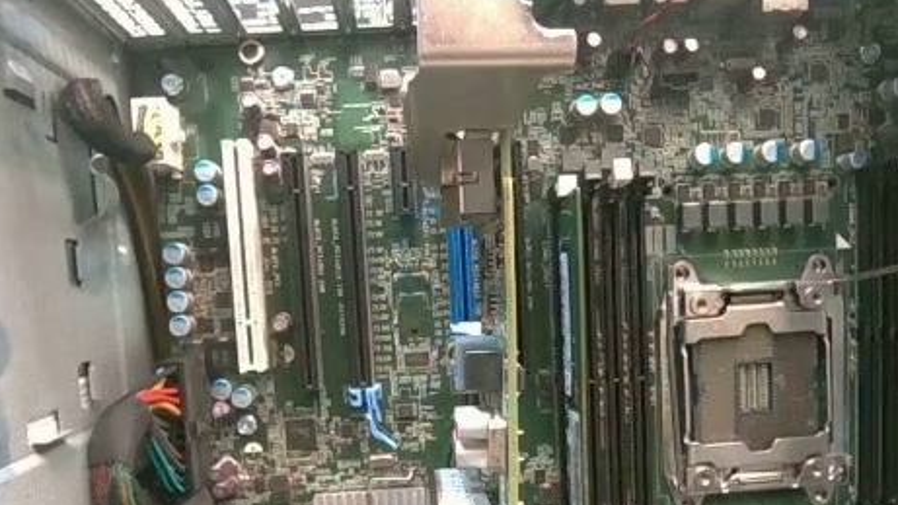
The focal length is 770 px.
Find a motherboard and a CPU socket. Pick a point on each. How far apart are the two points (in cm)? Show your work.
Motherboard: pixel (743, 422), depth ≈ 30.8 cm
CPU socket: pixel (752, 353), depth ≈ 30.6 cm
Offset in the image plane ≈ 2.8 cm
Depth offset = 30.8 - 30.6 = 0.2 cm
Straight-line distance = √(offset in the image plane² + depth offset²) = √(2.8² + 0.2²) = 2.8 cm
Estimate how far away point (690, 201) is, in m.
0.300
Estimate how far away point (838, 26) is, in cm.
29.7
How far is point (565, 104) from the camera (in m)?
0.296
